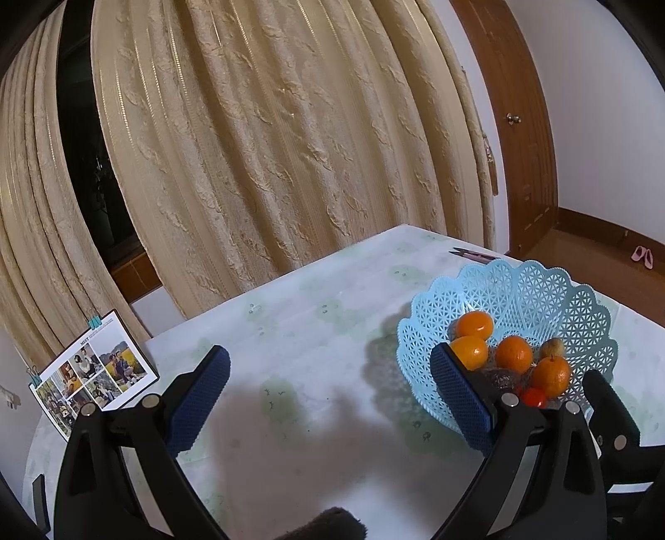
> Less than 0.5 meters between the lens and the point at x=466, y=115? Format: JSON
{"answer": false}
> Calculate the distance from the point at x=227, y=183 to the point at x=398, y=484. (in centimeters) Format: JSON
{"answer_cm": 72.5}
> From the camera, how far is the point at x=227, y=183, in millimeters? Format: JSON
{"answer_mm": 635}
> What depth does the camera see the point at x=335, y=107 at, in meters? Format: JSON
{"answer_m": 0.663}
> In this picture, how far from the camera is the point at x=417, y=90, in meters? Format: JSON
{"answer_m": 0.684}
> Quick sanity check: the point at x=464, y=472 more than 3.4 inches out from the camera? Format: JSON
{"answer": true}
